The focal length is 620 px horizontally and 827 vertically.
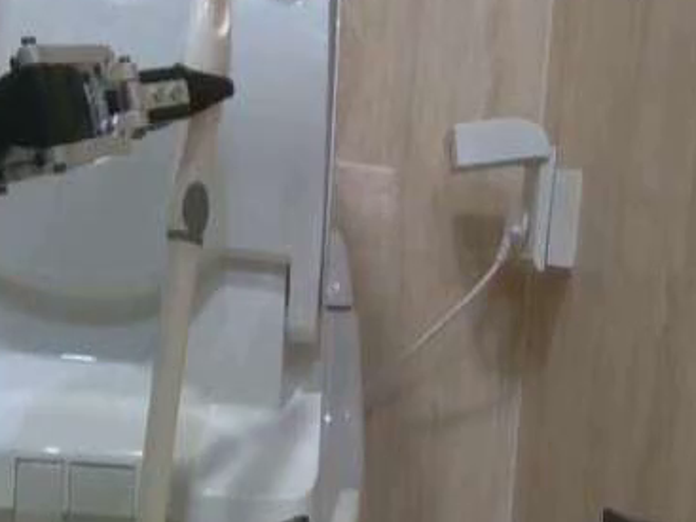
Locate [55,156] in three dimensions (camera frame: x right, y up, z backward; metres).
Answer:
(-0.131, 0.034, -0.303)

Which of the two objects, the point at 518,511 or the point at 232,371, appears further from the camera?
the point at 518,511

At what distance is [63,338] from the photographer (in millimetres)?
498

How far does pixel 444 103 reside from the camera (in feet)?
2.724

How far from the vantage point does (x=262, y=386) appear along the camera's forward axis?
0.484 metres

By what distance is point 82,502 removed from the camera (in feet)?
1.471

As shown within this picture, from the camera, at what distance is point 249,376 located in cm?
48.4

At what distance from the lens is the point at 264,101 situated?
462 millimetres

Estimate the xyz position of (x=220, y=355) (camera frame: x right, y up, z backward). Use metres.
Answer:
(-0.096, -0.056, -0.485)

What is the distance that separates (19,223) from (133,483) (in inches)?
6.28

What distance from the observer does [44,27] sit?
542 mm

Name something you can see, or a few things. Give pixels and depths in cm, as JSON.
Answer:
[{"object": "toilet brush", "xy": [173, 354], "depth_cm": 35.6}]

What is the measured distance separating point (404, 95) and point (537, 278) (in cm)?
25.6

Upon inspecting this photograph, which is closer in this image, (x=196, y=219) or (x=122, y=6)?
(x=196, y=219)

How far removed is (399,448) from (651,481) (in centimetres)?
40.1

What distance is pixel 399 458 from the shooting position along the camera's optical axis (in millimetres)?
845

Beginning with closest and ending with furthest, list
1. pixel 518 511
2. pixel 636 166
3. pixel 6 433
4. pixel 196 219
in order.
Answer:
1. pixel 196 219
2. pixel 6 433
3. pixel 636 166
4. pixel 518 511

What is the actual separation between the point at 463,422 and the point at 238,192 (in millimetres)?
496
